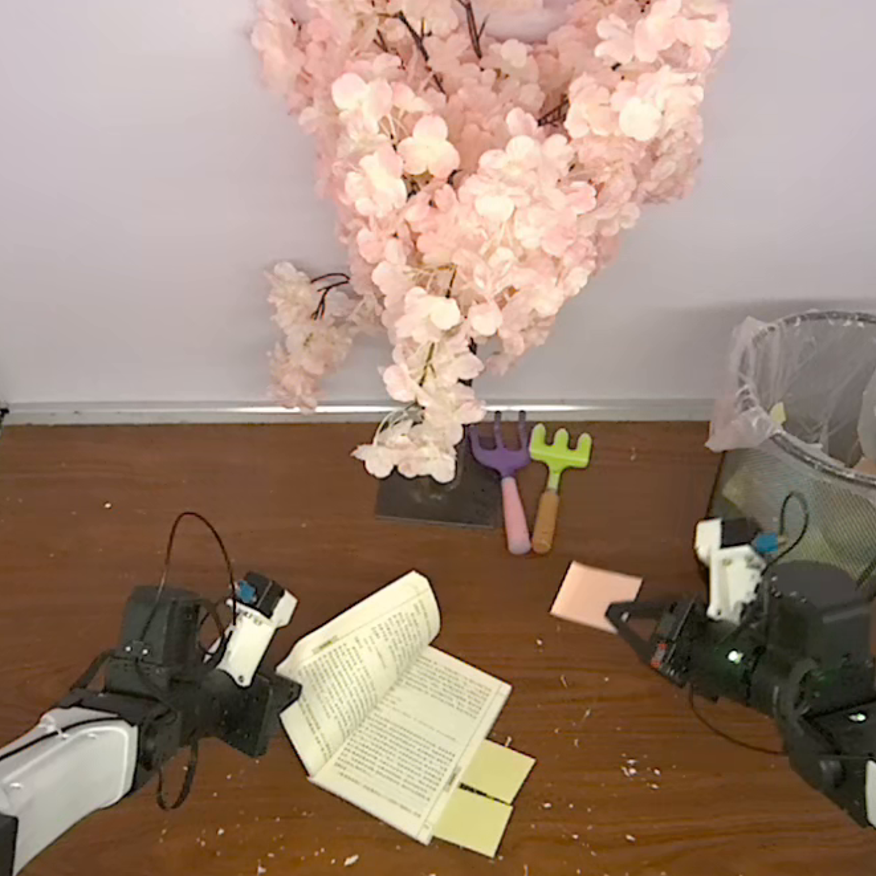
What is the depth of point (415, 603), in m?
0.95
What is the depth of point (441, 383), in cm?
77.3
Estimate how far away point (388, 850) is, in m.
0.88
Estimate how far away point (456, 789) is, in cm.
90.9
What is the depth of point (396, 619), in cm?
93.5
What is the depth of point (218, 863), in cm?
87.8
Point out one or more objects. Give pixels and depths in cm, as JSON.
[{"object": "purple fork pink handle", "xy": [502, 457], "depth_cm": 118.4}, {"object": "pink cherry blossom tree", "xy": [460, 167], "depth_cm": 67.4}, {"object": "green rake wooden handle", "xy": [557, 453], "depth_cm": 117.8}]
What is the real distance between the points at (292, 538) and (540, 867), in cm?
45.1
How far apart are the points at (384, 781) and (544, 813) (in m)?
0.15
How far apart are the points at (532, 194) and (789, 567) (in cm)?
32.1
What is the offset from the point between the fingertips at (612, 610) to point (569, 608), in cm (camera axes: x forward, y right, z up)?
3.4, -3.2, -0.3
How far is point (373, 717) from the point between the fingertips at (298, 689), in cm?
8.7
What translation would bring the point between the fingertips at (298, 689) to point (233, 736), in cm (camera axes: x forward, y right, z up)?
-8.8, -4.8, -2.3
